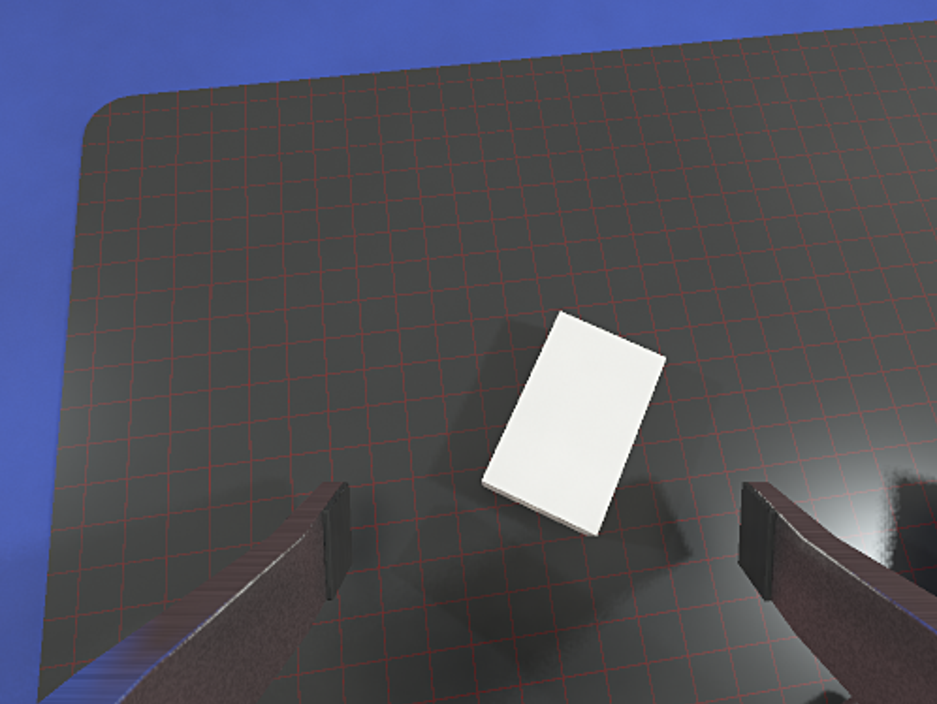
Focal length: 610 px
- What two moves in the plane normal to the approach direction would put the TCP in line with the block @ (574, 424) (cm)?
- The offset is 0.9 cm right and 2.2 cm up.
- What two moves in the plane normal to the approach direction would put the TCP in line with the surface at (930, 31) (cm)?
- The offset is 15.4 cm right and 15.4 cm up.
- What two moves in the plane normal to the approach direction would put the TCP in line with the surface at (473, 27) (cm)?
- The offset is 2.4 cm left and 15.4 cm up.
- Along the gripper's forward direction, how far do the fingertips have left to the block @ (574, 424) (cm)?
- It's 1.3 cm.
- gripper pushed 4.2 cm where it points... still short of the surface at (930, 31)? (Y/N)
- Y.
